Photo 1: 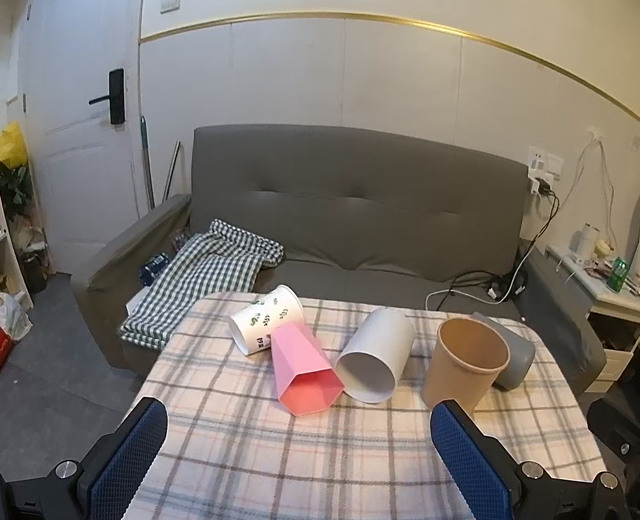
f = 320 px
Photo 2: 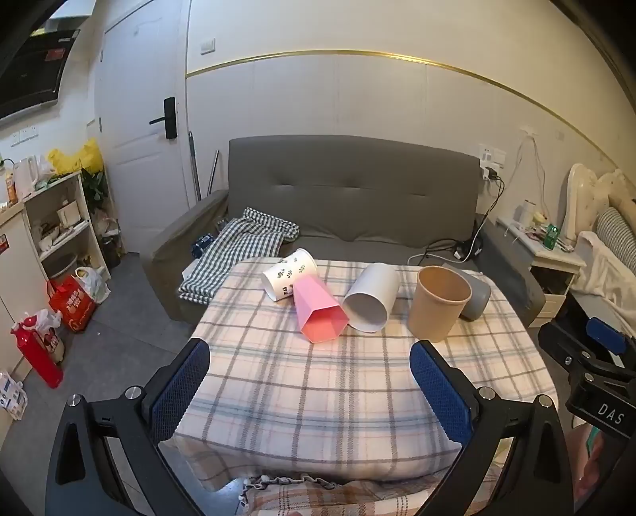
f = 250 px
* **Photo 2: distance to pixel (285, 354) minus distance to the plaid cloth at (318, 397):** 55 mm
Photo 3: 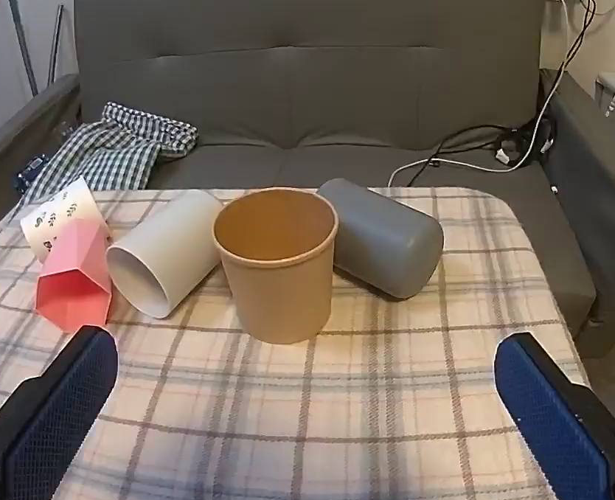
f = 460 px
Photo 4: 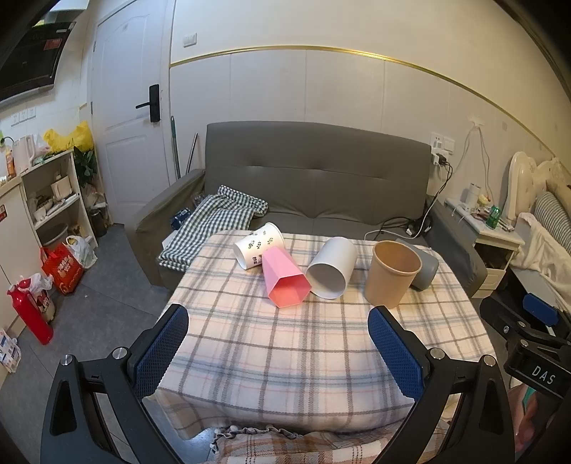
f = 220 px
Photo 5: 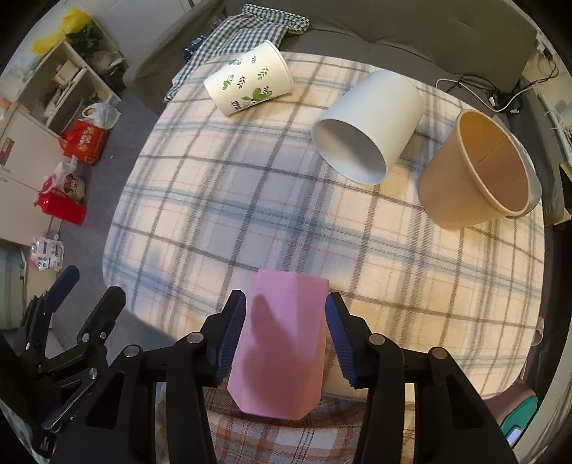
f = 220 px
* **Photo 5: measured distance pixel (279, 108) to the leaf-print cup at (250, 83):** 50 mm
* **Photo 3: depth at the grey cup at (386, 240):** 334 mm
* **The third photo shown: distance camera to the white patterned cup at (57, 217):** 388 mm
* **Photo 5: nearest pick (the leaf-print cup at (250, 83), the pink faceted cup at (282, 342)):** the pink faceted cup
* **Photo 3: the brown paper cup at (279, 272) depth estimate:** 281 mm
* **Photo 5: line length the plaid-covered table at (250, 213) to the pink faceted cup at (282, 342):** 117 mm
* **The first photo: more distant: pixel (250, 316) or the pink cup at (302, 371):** pixel (250, 316)
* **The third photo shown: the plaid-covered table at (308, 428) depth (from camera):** 276 mm
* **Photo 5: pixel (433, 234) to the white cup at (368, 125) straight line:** 119 mm
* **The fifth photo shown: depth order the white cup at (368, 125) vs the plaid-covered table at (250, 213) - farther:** the plaid-covered table
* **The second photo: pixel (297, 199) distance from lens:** 1029 mm
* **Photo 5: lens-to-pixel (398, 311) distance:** 165 mm
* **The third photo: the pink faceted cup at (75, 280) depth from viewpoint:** 343 mm
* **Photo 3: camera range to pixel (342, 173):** 925 mm
